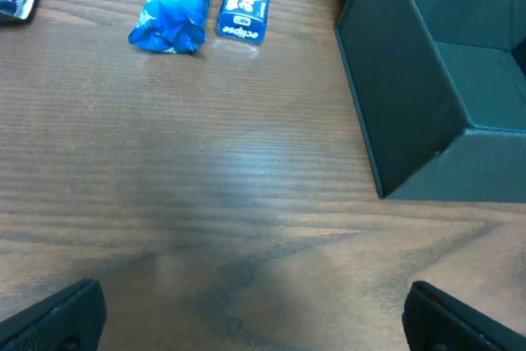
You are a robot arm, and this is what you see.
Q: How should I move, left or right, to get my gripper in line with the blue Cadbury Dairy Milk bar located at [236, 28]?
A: left
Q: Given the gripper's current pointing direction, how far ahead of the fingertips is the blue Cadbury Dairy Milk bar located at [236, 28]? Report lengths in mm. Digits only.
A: 224
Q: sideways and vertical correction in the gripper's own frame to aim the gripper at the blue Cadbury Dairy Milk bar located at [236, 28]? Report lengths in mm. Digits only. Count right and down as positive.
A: [-12, -67]
